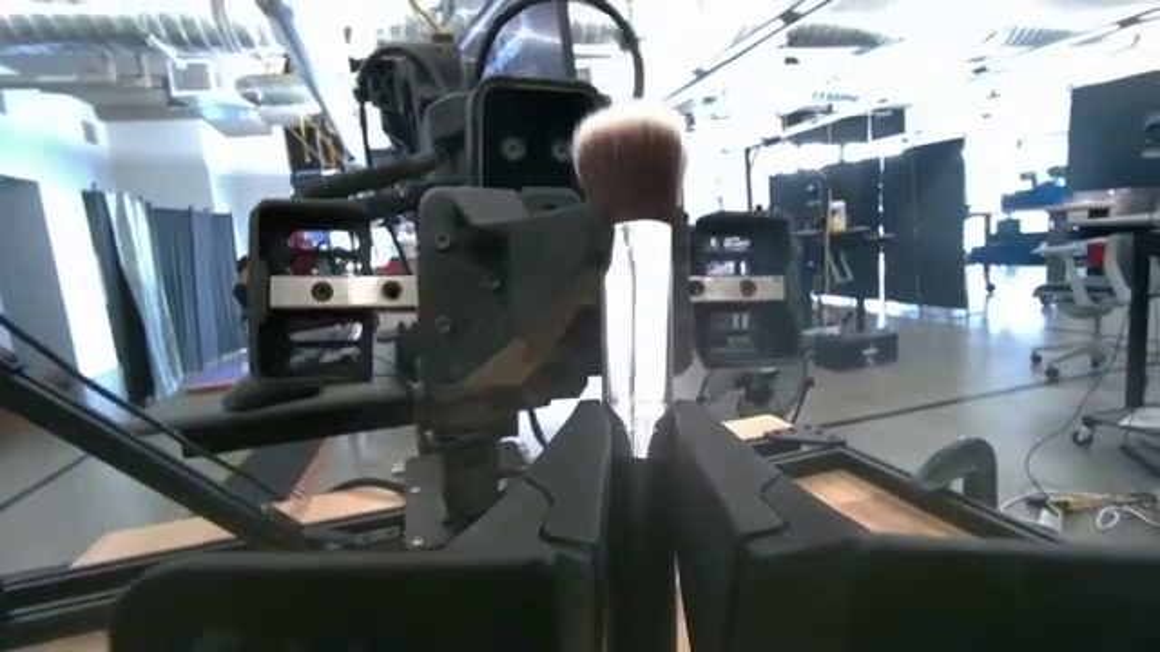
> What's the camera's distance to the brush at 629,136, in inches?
about 3.9 inches
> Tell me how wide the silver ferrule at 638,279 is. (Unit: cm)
about 1.1 centimeters
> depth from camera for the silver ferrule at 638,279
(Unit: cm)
about 9.9 centimeters
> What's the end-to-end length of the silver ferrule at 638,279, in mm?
about 40 millimeters
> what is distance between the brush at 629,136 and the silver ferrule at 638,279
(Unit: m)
about 0.024 meters
